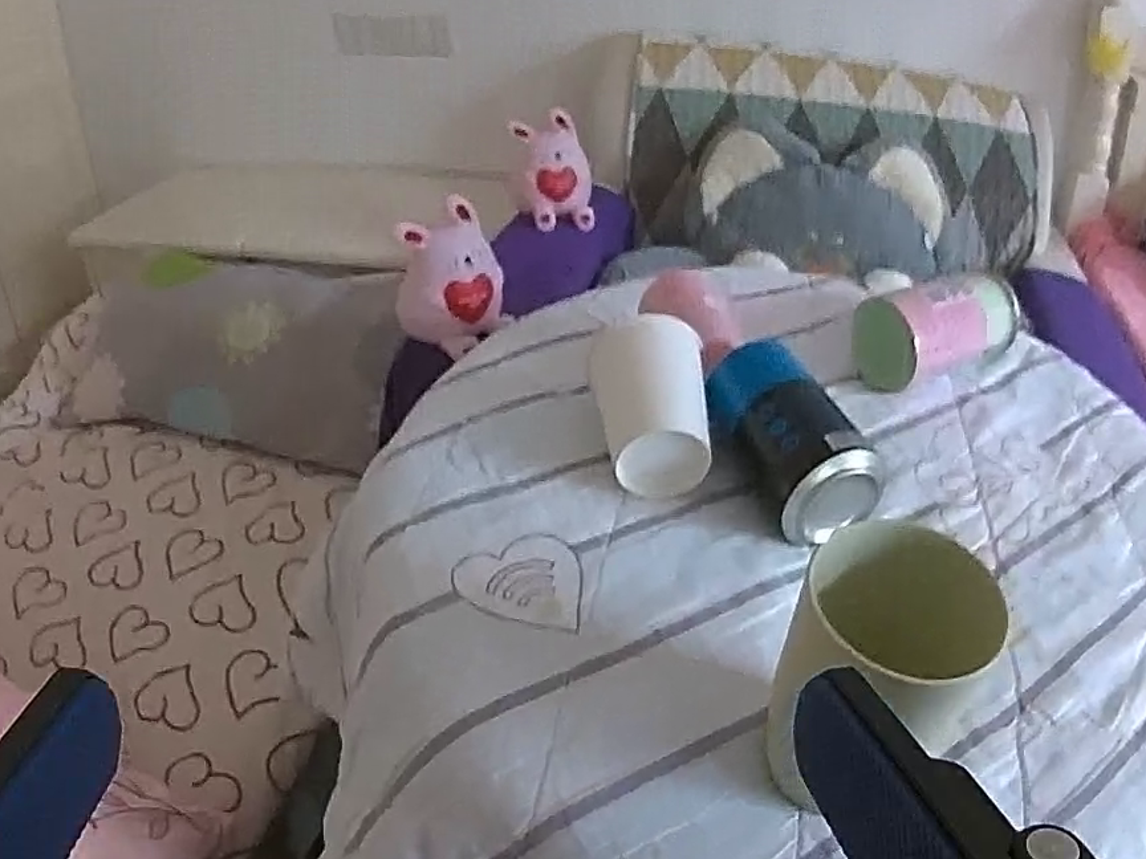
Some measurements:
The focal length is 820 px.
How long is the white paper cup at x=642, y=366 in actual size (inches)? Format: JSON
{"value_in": 4.1}
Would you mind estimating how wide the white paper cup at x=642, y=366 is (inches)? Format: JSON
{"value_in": 2.2}
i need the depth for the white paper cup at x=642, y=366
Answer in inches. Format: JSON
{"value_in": 17.0}
